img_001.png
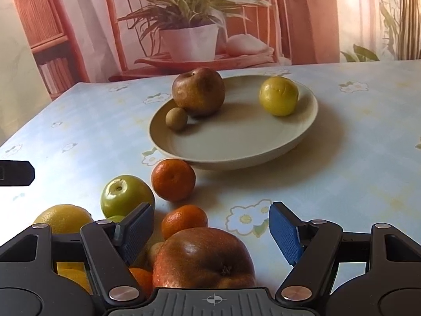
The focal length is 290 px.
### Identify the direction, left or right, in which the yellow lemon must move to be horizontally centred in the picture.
left

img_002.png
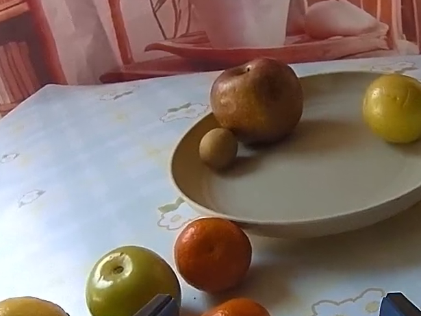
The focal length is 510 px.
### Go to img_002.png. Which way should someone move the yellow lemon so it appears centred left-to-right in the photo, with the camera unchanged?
left

